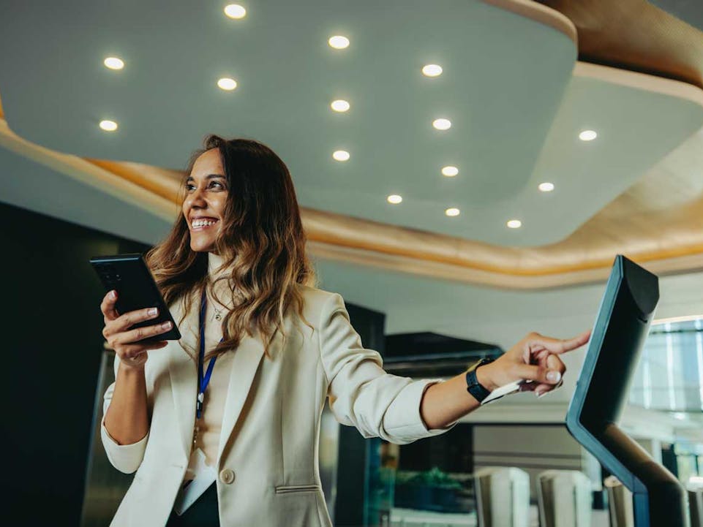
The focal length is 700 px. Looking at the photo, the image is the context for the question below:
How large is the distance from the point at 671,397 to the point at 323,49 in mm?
7921

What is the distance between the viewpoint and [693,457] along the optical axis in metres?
8.51

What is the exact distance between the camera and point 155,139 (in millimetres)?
4631

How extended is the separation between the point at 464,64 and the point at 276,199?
228cm

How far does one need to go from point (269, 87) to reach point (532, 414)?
8240 mm

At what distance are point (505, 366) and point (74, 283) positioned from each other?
242 inches

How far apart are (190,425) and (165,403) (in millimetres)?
104

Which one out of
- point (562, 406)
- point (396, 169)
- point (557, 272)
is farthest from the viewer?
point (562, 406)

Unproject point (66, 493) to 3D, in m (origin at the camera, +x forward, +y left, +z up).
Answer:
(6.05, 2.48, -2.01)

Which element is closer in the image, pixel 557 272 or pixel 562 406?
pixel 557 272

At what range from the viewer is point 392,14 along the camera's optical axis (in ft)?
10.2

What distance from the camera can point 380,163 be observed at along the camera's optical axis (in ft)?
16.1

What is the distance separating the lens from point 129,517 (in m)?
1.18

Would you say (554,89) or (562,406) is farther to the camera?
(562,406)

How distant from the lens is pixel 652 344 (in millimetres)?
9899

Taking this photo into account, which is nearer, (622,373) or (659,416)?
(622,373)

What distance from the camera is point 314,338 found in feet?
4.40

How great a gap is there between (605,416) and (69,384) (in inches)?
240

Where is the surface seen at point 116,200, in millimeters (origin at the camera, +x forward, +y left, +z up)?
(5923, 1998, 535)

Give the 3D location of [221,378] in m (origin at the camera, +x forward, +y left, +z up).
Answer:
(1.29, 0.24, -0.21)

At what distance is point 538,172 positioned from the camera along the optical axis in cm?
554

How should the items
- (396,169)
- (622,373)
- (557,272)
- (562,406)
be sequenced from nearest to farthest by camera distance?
(622,373), (396,169), (557,272), (562,406)

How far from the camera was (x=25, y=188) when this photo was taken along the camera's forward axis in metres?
5.70
